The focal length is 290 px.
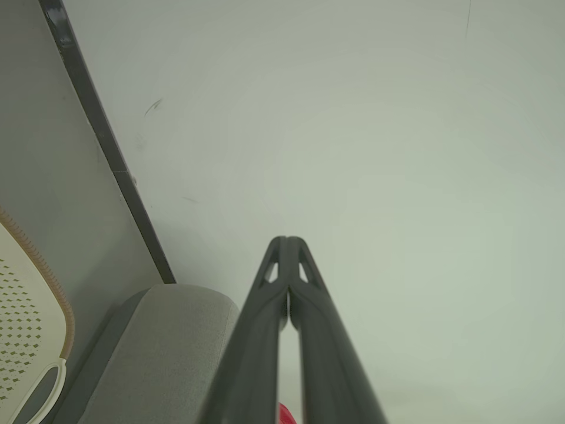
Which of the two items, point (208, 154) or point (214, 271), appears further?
point (214, 271)

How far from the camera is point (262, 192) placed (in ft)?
2.71

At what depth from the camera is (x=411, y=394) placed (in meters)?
1.30

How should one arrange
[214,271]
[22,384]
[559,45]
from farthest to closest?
[214,271] > [559,45] > [22,384]

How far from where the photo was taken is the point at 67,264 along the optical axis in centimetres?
66.5

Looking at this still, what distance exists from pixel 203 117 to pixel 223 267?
50.9 centimetres

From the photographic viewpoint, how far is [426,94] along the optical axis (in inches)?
25.84

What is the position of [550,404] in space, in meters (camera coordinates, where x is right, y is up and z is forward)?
(1.221, -0.883, 1.214)

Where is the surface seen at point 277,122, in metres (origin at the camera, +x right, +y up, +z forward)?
(-0.012, 0.224, 0.716)

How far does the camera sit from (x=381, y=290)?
100.6cm

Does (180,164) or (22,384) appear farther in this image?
(180,164)

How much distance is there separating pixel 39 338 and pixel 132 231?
1.518 ft

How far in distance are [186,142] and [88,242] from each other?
0.35 meters

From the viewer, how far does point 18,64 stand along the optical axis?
21.84 inches

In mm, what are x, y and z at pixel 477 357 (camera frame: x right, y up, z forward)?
(840, -627, 1200)

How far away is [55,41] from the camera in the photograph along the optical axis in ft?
2.06

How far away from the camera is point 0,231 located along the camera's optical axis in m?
0.36

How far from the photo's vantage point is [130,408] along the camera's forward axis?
51.4 centimetres

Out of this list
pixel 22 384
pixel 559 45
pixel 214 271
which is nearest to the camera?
pixel 22 384

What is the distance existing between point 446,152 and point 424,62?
9.39 inches

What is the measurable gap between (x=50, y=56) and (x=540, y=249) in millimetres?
1413

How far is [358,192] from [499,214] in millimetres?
425
